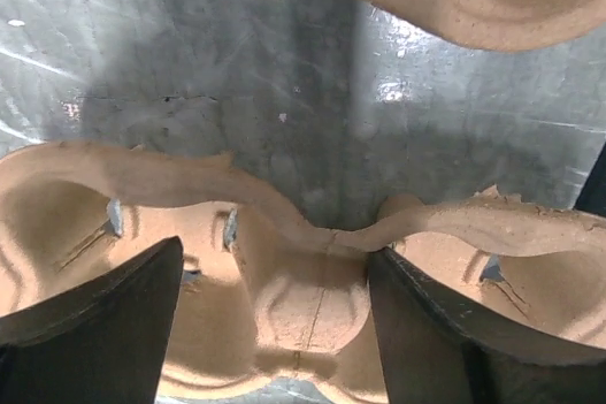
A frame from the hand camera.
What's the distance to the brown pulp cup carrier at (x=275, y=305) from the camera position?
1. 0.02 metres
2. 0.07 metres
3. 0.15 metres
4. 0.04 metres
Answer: 3
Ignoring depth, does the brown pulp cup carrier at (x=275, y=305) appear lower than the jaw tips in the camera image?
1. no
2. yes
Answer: 2
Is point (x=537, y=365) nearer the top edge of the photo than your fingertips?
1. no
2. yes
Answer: 1
